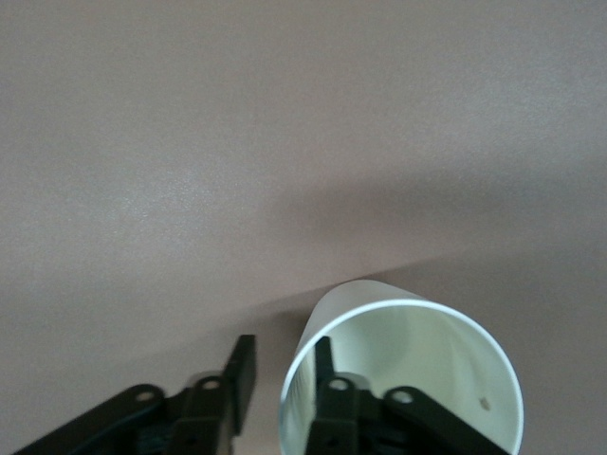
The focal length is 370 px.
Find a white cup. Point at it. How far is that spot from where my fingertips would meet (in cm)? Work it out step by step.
Where the fingertips would meet: at (283, 370), depth ≈ 16.4 cm
White cup: at (396, 338), depth ≈ 19.6 cm
Ahead = object depth − fingertip depth = 19.6 − 16.4 = 3.2 cm
Right of the fingertips ≈ 5.9 cm
Down from the fingertips ≈ -0.5 cm
Straight-line distance = √(ahead² + right² + down²) = √(3.2² + 5.9² + (-0.5)²) = 6.7 cm
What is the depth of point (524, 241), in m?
0.192
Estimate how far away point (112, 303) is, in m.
0.197
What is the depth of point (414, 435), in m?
0.097
